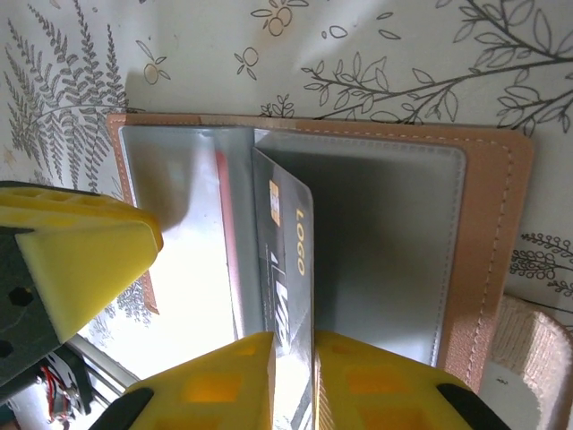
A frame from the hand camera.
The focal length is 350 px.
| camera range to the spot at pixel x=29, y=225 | 103 mm |
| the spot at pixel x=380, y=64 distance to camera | 89 mm |
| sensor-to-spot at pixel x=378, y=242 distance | 102 mm |
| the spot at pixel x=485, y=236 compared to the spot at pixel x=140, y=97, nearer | The spot at pixel x=485, y=236 |
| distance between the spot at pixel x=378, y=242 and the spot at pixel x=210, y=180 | 63 mm |
